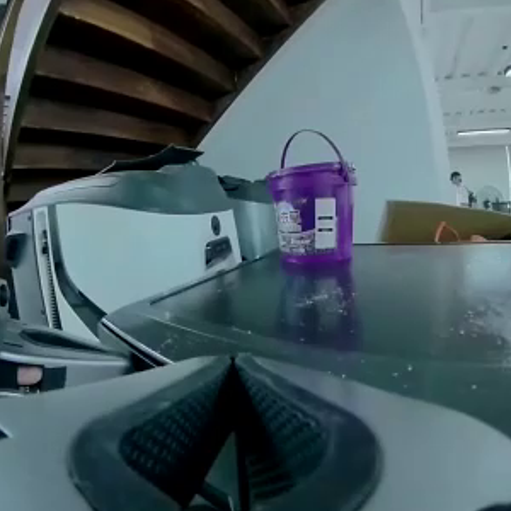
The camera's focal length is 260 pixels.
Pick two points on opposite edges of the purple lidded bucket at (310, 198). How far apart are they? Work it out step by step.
Physical span ≈ 14.1 cm
Edges: (273, 200), (353, 200)
Span in pixels = 353 − 273 = 80 px
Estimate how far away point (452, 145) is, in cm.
413.5
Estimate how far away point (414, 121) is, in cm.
119.7
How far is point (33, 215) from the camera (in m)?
0.555
